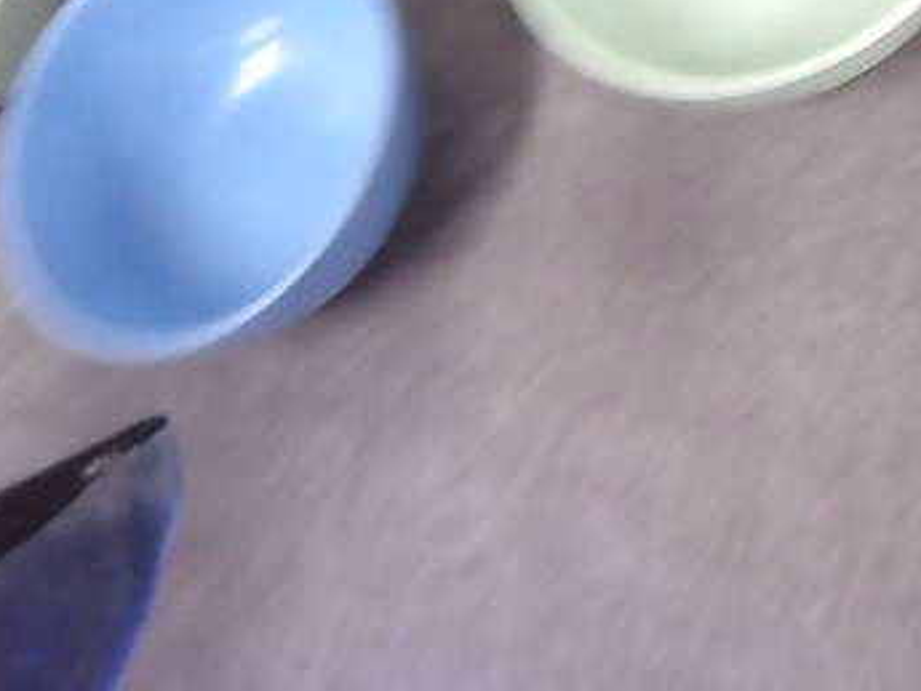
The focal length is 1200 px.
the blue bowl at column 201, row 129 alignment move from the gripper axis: left 13.6 centimeters, then down 4.8 centimeters
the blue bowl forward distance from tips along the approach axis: 27.8 centimeters
